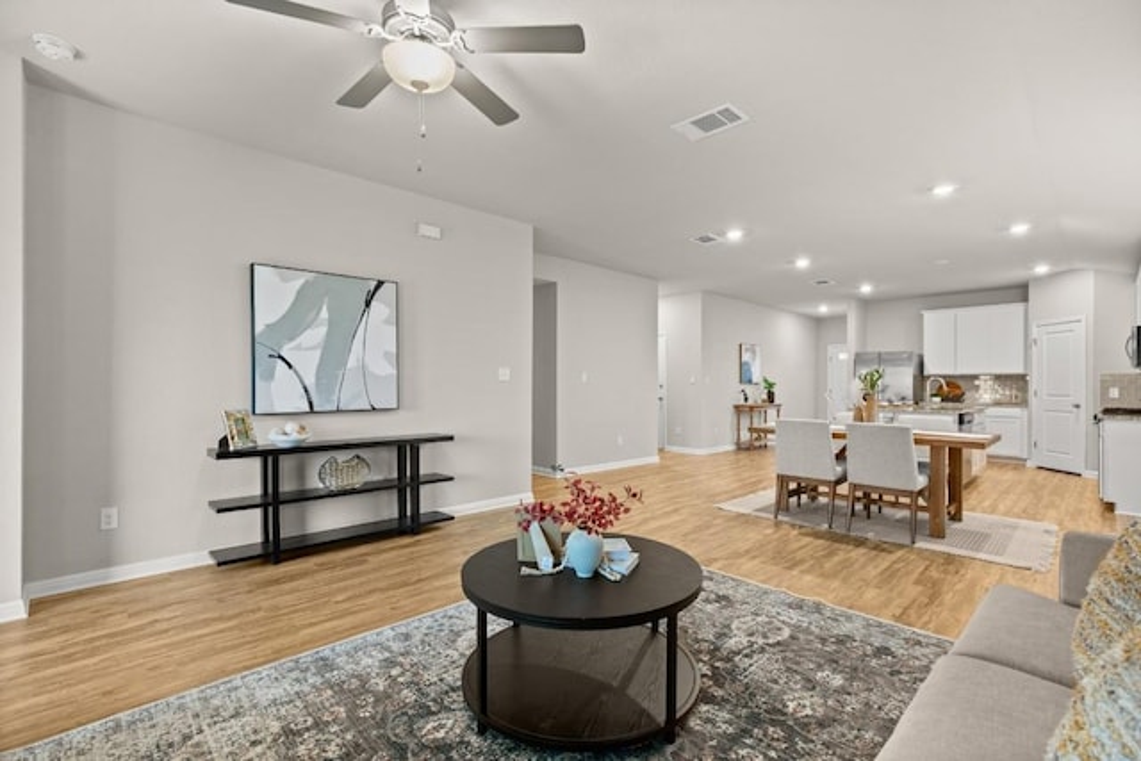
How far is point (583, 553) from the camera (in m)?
1.951
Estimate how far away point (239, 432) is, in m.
3.414
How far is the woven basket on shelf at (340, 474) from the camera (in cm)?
392.7
